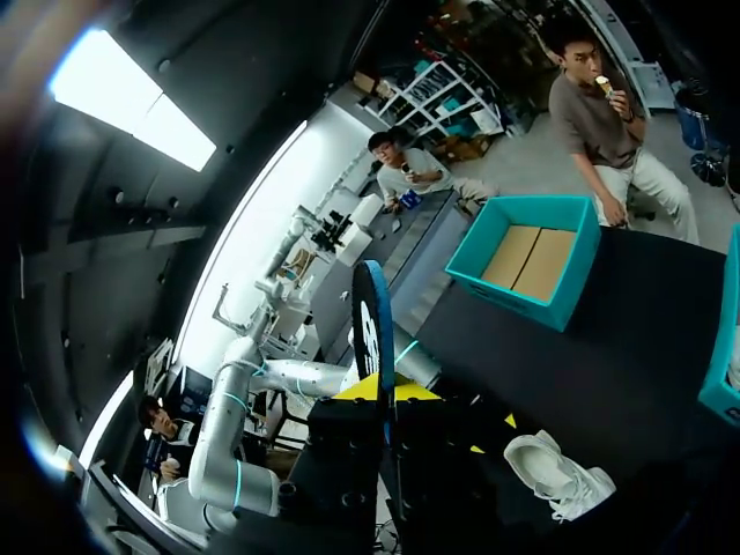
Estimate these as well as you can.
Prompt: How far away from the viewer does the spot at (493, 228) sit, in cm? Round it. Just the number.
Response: 74

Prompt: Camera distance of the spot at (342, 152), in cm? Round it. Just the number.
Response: 407

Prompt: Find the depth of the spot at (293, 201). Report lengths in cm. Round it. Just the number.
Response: 405

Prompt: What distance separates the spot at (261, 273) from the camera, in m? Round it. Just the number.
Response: 1.33

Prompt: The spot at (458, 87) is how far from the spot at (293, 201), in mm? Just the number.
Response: 3370

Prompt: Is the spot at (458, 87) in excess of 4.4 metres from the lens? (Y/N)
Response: N

